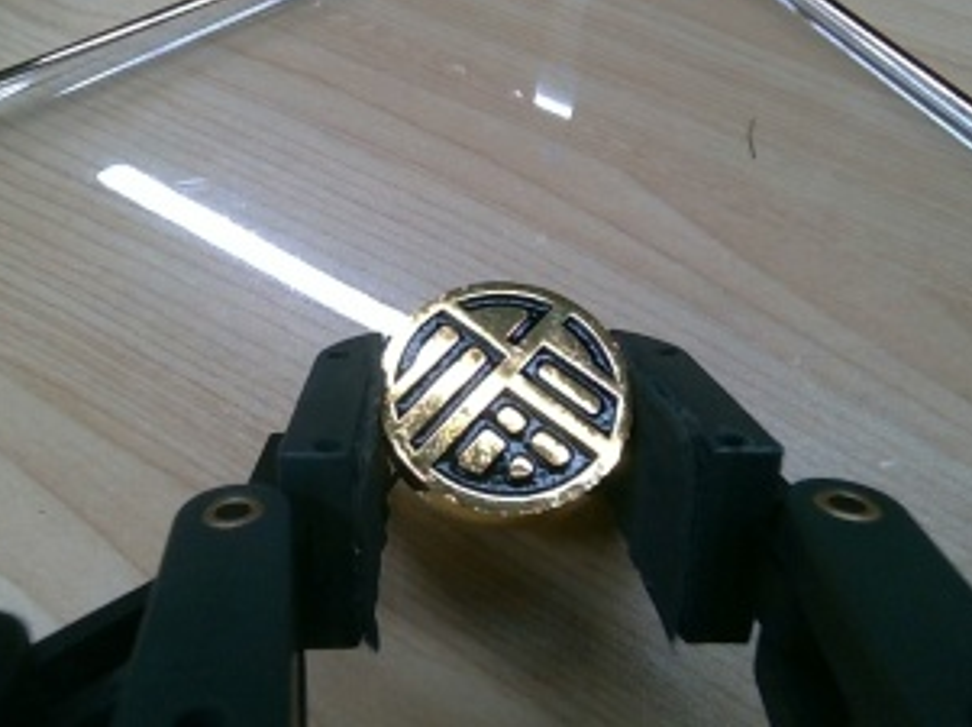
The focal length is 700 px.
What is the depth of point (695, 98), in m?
0.15
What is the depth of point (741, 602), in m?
0.07
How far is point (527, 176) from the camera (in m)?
0.14
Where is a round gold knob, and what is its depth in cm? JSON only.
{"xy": [505, 373], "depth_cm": 7.8}
